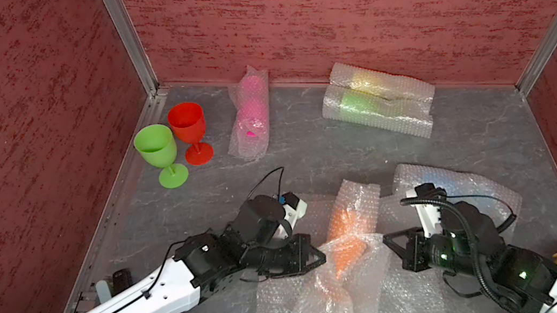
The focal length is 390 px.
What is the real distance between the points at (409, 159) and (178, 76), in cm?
77.1
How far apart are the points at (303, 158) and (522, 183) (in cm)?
58.0
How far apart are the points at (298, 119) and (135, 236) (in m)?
0.518
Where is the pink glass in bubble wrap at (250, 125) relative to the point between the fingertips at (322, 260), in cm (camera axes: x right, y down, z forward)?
-19.2, -25.9, 28.4
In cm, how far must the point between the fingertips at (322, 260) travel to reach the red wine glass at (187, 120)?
47.4
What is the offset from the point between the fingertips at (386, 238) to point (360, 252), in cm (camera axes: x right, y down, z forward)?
-4.9, 3.0, 0.7
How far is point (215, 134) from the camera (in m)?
1.112
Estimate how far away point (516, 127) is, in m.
1.148
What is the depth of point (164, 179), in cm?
102.4
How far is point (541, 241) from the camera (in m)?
0.923
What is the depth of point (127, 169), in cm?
109.5
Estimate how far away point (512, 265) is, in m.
0.565
